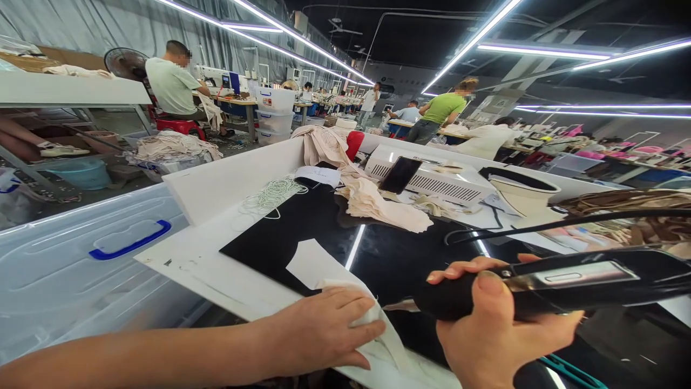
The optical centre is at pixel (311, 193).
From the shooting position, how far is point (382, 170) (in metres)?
0.605

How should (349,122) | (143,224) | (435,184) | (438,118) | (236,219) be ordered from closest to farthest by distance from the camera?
1. (236,219)
2. (143,224)
3. (435,184)
4. (349,122)
5. (438,118)

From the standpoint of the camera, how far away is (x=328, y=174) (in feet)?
1.745

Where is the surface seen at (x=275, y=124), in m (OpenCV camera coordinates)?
(-0.504, -1.284, 2.332)

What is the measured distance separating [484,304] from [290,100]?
2870mm

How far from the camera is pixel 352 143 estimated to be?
675mm

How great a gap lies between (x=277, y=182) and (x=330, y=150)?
237 millimetres

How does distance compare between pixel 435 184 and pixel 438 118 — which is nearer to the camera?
pixel 435 184

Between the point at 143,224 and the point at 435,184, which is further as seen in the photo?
the point at 435,184

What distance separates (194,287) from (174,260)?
6.9cm

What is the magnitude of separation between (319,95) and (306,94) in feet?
3.694

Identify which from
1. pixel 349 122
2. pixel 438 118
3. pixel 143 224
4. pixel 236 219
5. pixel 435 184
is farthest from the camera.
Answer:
pixel 438 118

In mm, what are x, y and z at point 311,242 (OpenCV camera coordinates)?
(-1, 124, 323)

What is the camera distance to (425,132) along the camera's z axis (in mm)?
2264

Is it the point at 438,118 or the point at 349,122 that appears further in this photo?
the point at 438,118

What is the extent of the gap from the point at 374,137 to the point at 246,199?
682 mm

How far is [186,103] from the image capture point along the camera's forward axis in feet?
5.651

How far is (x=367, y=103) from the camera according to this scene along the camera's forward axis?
4467mm

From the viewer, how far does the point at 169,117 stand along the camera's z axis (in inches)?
83.80

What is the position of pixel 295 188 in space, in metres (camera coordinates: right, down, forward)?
(-0.049, -0.022, 0.491)

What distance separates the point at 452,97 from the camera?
185.6cm

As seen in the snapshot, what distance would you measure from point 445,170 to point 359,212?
400mm

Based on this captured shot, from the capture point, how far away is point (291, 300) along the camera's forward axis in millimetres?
244
